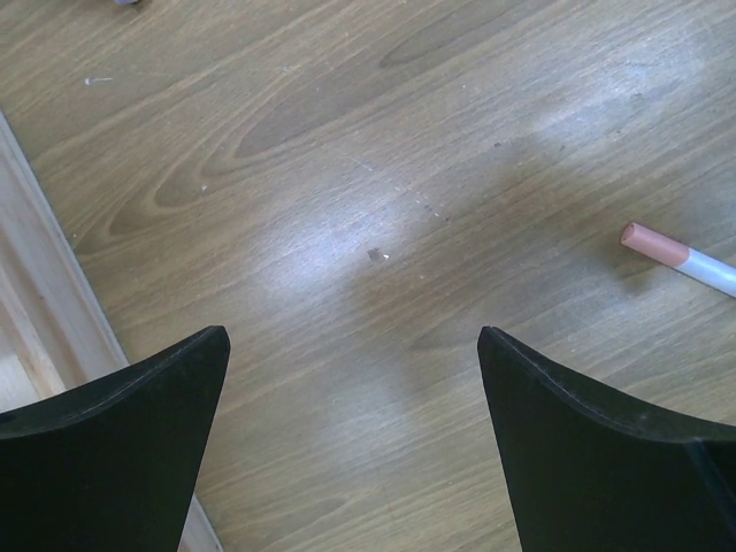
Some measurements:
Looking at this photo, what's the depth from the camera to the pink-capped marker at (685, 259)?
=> 22.7 cm.
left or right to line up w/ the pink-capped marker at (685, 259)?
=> Right.
